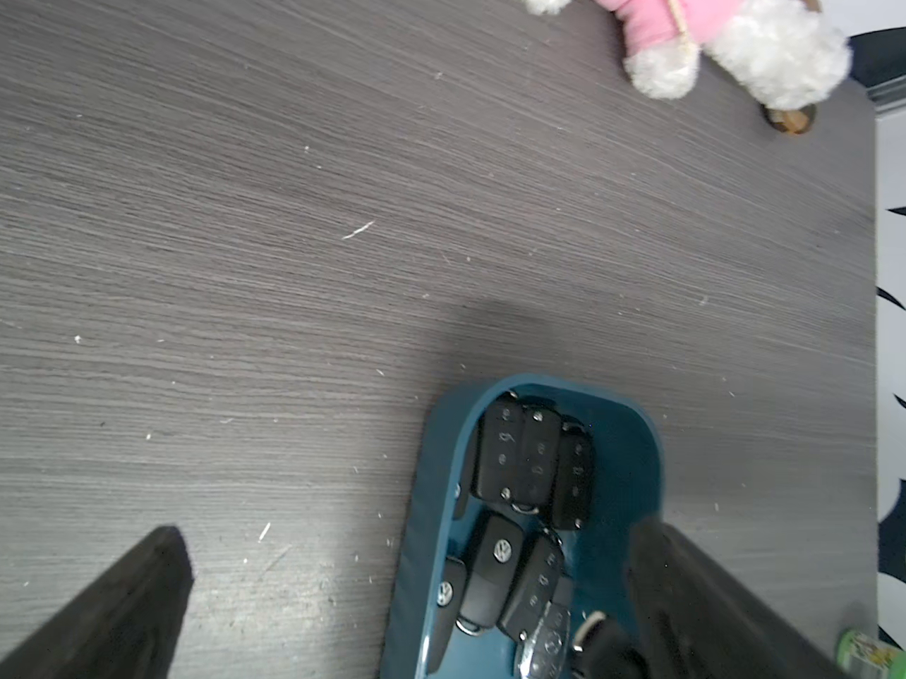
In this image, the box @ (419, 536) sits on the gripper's right.
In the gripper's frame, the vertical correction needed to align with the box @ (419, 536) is 150 mm down.
